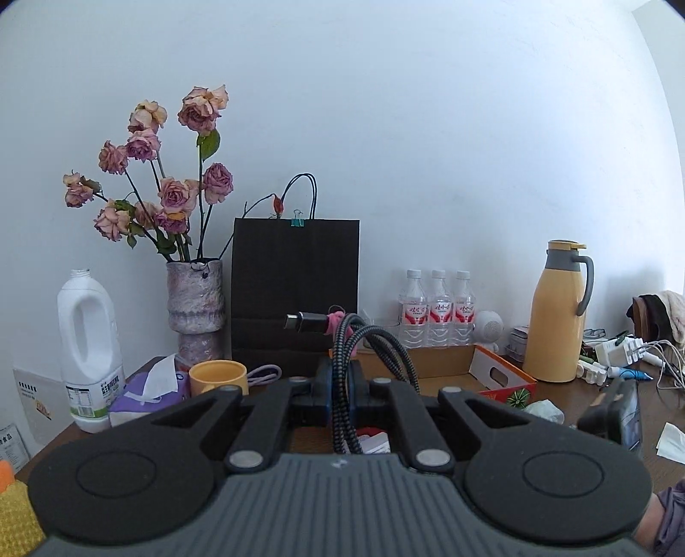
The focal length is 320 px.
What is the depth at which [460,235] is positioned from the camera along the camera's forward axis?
2.475 feet

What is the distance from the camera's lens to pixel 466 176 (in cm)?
73.7

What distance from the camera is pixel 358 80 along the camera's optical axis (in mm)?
684

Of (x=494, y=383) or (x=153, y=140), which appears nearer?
(x=153, y=140)

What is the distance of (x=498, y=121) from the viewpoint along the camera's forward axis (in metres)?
0.723

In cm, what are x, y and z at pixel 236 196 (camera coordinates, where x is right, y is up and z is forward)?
(-24.4, 21.3, 69.9)

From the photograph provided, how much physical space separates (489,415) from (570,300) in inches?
26.09

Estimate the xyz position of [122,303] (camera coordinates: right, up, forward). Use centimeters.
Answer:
(-57.7, -4.1, 70.2)

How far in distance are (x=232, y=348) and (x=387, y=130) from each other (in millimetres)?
611

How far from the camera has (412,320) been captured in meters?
0.709

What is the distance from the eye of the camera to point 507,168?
0.742 meters

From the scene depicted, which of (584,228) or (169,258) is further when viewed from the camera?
(584,228)

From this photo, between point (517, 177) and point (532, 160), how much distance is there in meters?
0.088

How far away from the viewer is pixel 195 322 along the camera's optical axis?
608 millimetres

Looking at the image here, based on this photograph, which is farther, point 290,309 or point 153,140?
point 290,309

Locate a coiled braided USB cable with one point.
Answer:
[364, 342]

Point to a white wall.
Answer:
[428, 128]

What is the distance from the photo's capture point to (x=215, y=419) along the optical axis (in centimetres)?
7.4

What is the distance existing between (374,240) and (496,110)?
0.525 m
